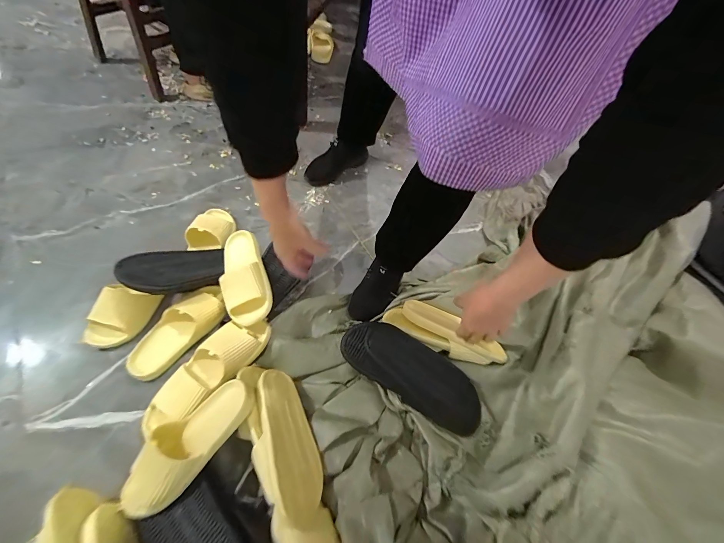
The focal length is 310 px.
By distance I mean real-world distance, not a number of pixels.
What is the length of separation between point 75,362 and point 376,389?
25.79 inches

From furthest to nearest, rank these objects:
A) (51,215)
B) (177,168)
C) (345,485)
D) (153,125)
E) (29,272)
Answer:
(153,125) > (177,168) > (51,215) > (29,272) > (345,485)

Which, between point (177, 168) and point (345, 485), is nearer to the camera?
point (345, 485)

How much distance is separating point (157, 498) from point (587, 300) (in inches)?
33.81

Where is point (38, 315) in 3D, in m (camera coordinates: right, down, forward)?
(-0.721, 0.097, 0.687)

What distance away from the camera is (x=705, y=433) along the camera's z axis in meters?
0.557

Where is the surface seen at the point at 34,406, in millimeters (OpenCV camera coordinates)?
(-638, 263, 602)

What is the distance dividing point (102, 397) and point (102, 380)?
3.7 cm

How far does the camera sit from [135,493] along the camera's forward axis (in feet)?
1.636

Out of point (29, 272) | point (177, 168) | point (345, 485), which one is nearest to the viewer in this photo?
point (345, 485)

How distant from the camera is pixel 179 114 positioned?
115.1 centimetres

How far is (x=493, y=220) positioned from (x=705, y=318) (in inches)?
22.31

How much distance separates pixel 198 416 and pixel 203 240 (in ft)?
1.442

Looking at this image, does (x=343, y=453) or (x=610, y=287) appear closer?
(x=343, y=453)

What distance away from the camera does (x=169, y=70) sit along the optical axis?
1.312m

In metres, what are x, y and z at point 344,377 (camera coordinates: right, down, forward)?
(-0.038, 0.236, 0.687)

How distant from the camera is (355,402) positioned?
0.657 metres

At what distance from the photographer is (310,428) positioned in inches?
23.82

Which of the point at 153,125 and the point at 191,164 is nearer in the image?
the point at 191,164

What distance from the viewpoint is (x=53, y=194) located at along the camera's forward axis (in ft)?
2.869

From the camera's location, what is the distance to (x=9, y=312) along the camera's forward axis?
69.5 centimetres

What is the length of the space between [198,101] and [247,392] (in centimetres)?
121.0

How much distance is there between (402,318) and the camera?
0.715 meters
